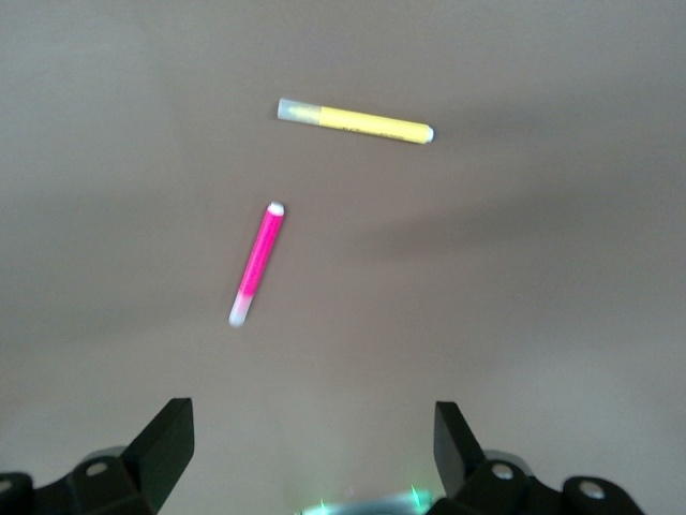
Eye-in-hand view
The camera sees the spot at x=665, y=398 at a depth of 20 in.
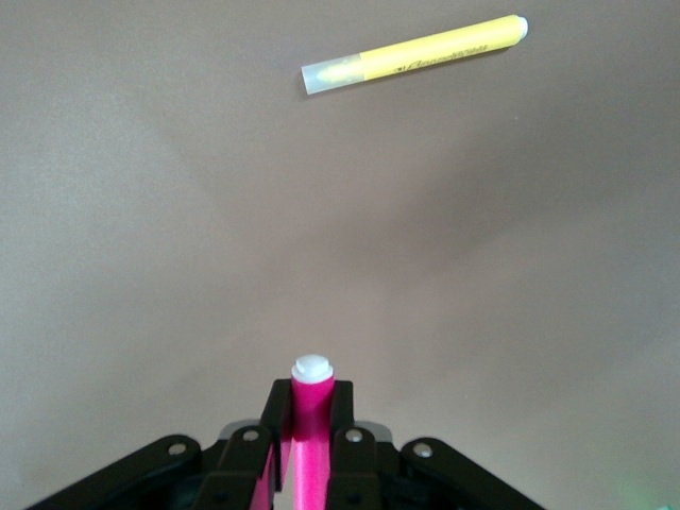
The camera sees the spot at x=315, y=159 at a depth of 10 in.
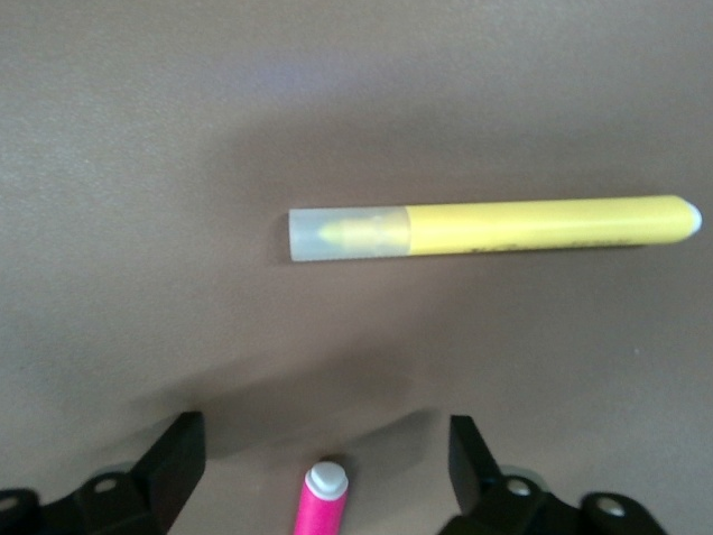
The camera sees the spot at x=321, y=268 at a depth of 5 in.
